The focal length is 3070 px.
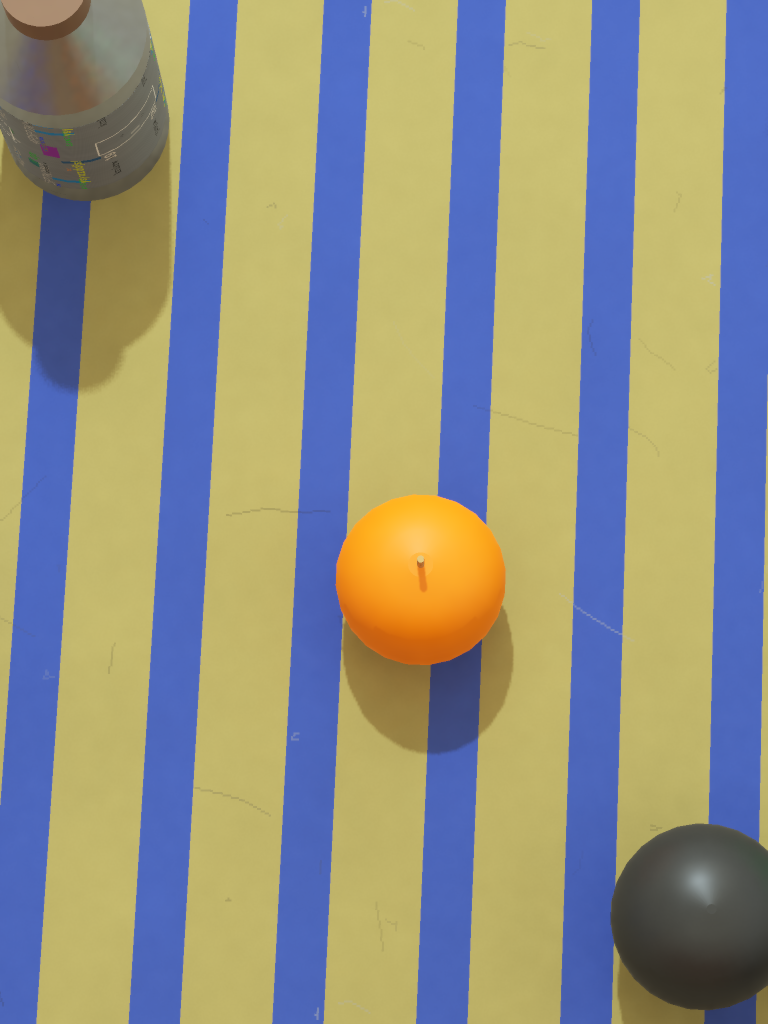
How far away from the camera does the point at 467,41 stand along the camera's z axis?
3.856ft

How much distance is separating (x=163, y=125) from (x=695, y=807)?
32.2cm

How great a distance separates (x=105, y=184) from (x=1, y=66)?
0.316 feet

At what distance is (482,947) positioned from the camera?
3.621 ft

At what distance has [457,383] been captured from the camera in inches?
45.17

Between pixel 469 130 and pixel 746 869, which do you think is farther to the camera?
pixel 469 130

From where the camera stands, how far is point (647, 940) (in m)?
1.049

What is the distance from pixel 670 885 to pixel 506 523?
0.161 meters

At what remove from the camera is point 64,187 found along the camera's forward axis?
1.150 metres

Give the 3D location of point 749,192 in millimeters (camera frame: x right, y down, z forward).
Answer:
(138, -121, 1161)

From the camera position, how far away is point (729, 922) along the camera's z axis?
104.1cm

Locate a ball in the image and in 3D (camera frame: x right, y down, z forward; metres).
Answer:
(695, 916), at (0.106, 0.137, 1.041)

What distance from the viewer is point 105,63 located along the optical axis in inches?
41.79

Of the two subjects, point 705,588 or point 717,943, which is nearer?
point 717,943

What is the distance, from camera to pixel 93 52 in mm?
1056

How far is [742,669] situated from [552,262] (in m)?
0.169

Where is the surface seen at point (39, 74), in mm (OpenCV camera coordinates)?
(-119, -151, 1057)
